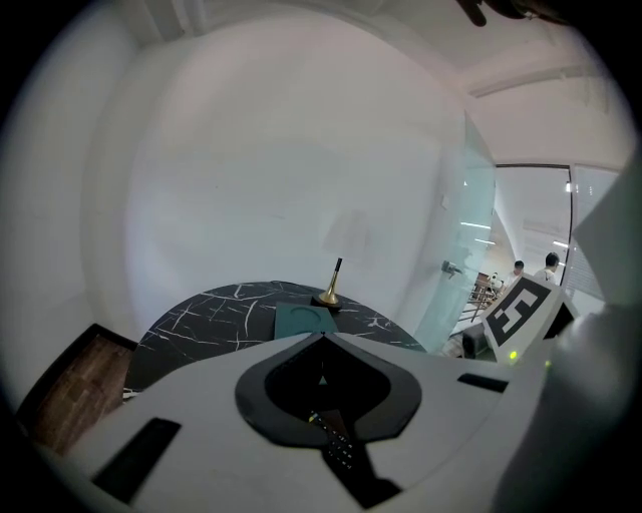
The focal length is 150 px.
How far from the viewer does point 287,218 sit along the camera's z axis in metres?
0.629

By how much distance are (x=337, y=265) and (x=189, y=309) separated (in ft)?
1.669

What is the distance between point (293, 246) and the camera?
2.187 feet

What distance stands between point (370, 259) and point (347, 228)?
0.357 metres

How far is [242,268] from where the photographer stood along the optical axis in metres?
0.622

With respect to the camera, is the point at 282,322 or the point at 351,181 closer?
the point at 282,322

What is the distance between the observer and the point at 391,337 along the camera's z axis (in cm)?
46.8

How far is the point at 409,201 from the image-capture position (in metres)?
0.789

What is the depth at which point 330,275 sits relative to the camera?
0.755 metres

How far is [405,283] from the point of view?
93.5cm

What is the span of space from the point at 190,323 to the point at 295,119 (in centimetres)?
82.7

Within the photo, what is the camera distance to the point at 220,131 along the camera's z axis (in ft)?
1.469

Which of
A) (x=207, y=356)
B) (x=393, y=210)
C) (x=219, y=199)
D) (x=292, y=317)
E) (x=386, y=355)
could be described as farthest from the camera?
(x=393, y=210)

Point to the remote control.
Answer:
[337, 447]

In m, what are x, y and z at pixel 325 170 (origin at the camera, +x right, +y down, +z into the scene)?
(0.018, -0.389, 0.619)

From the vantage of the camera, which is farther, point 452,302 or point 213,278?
point 452,302

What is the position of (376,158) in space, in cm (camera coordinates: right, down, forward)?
(28.1, -50.8, 66.7)

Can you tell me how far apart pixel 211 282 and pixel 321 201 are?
0.616m
